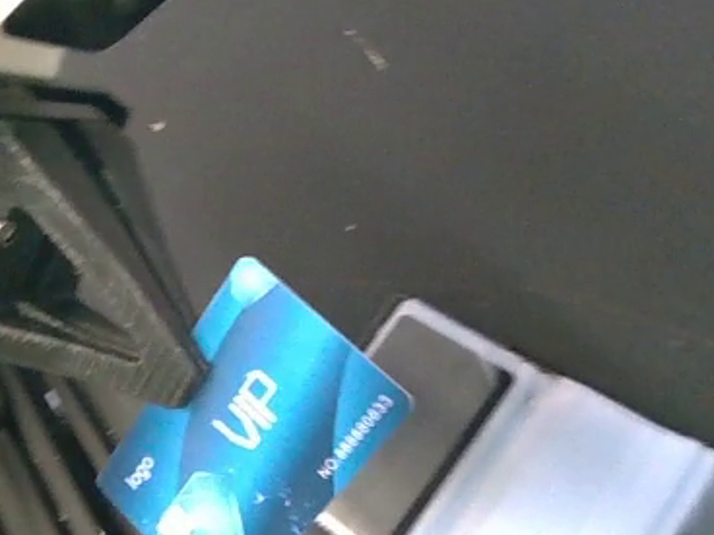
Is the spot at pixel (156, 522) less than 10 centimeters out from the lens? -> no
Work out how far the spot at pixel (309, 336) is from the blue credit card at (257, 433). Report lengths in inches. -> The distance is about 1.1 inches.
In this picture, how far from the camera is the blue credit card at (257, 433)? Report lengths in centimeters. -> Close to 18.4 centimeters.
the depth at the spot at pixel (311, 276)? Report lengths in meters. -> 0.359 meters.
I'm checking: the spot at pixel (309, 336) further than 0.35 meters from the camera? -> no
